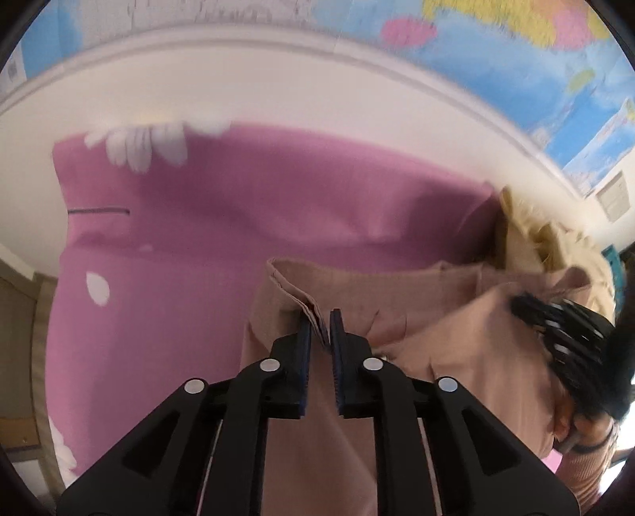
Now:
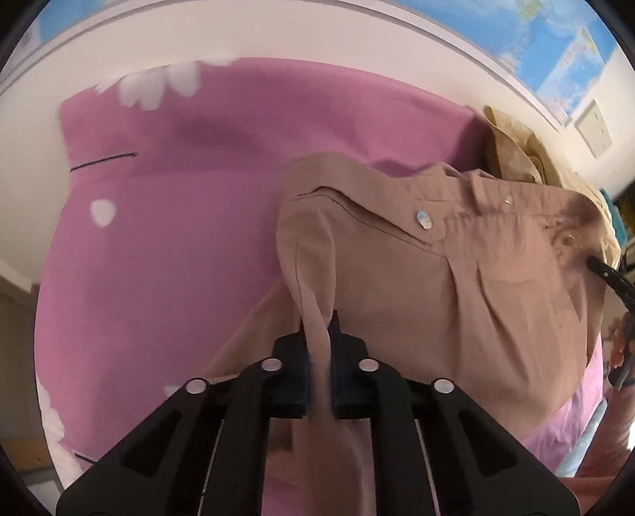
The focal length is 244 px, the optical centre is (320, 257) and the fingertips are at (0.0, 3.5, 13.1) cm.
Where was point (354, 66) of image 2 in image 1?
[364, 137]
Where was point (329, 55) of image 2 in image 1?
[336, 123]
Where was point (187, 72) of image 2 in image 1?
[175, 141]
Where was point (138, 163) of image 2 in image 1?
[132, 225]
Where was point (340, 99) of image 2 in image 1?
[343, 178]
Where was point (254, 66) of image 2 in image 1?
[248, 138]
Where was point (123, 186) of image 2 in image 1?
[116, 264]
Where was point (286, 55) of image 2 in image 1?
[286, 123]
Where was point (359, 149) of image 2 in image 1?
[359, 230]
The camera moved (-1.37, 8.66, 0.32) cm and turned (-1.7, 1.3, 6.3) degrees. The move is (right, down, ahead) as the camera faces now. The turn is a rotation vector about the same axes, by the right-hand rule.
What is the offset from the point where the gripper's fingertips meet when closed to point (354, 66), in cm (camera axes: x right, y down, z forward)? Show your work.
In image 1: (364, 137)
Lens distortion: too large to triangulate
Depth by eye ≈ 21.1 cm
Right of the camera ≈ 3.8 cm
Down from the camera ≈ -21.7 cm
Offset = (right, down, depth) - fingertips = (3.8, -21.7, 21.1) - (0.0, 3.5, 13.1) = (3.8, -25.2, 8.0) cm
Is that point where the fingertips would close? no
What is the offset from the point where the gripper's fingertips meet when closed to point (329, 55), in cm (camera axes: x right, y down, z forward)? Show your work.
In image 1: (336, 123)
Lens distortion: too large to triangulate
Depth by eye ≈ 19.7 cm
Right of the camera ≈ 0.9 cm
Down from the camera ≈ -22.0 cm
Offset = (right, down, depth) - fingertips = (0.9, -22.0, 19.7) - (0.0, 3.5, 13.1) = (0.9, -25.5, 6.6) cm
Is that point where the fingertips would close? no
